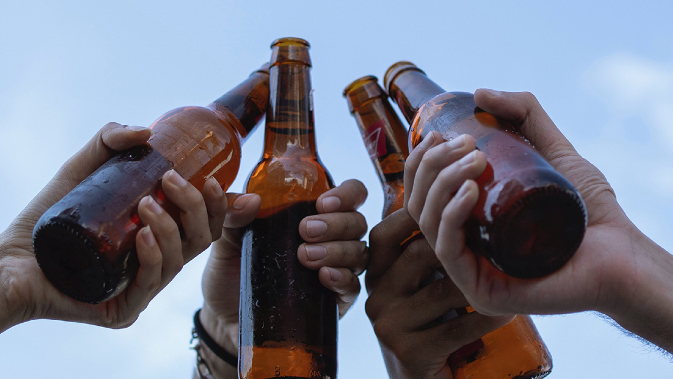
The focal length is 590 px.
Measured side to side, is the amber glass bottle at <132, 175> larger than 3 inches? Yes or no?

no

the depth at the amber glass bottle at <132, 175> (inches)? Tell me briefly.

It's about 15 inches away.

